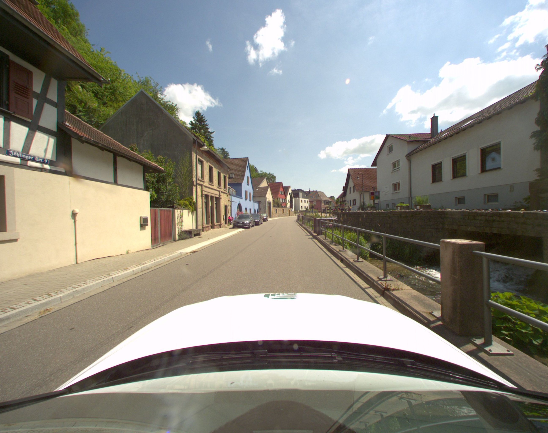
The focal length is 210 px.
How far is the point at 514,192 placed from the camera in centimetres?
1261

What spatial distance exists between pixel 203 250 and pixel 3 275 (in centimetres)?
539

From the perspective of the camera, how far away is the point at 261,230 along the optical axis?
62.1 ft

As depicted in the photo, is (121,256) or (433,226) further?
(433,226)

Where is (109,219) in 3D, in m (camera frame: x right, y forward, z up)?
(-5.91, 7.21, -0.15)

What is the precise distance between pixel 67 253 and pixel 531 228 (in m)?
12.4

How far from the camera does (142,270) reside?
5826 millimetres

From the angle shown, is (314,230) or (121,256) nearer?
(121,256)

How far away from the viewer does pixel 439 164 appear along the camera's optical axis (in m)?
20.9

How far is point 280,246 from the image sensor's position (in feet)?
33.5

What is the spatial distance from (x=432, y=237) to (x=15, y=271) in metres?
12.7

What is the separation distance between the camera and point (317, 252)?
28.0 feet

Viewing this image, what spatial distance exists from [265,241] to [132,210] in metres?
6.36

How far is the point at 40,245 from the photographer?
501 centimetres

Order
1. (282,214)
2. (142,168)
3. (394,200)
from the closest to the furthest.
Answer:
(142,168) < (394,200) < (282,214)

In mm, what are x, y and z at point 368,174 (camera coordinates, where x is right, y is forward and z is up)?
(17902, 40539, 7930)

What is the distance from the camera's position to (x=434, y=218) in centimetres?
841

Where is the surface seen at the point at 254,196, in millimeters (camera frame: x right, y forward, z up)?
(-5724, 50622, 4458)

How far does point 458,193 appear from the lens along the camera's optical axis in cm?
1675

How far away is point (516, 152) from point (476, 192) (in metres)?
3.49

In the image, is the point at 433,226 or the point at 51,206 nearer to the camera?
the point at 51,206

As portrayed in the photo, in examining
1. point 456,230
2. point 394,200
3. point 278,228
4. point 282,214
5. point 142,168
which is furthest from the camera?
point 282,214

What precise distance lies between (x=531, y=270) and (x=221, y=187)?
72.1ft
